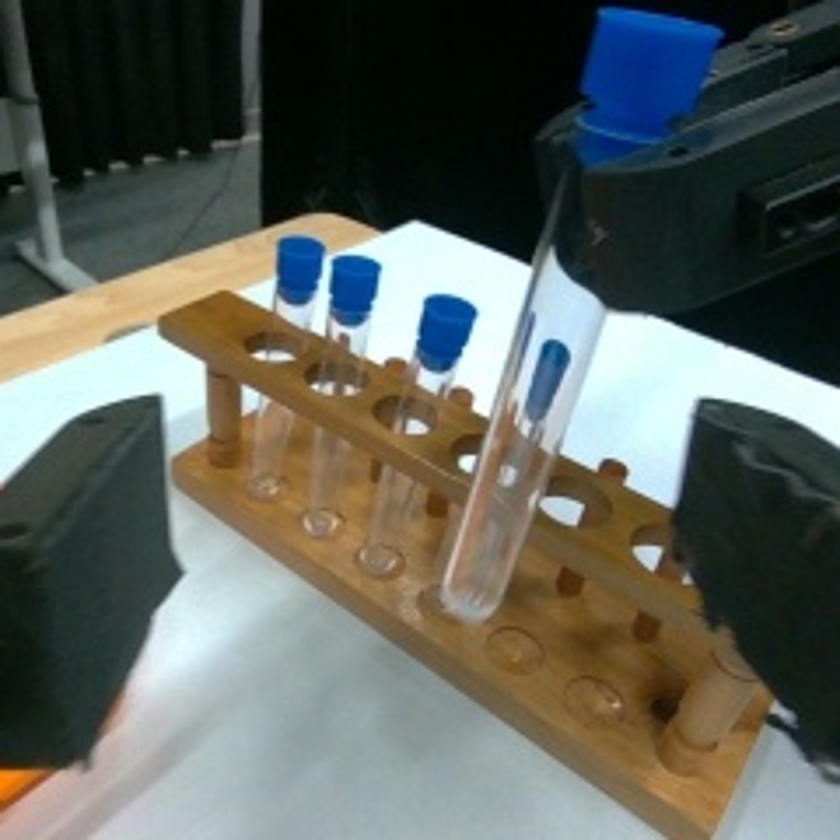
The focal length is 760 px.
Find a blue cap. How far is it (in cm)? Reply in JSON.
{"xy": [649, 57], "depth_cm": 9.6}
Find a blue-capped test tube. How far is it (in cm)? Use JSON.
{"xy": [449, 316], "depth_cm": 22.4}
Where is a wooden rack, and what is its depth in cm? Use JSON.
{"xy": [596, 663], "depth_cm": 26.1}
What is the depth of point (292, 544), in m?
0.297
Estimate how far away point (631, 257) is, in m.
0.104
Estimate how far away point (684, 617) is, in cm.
19.2
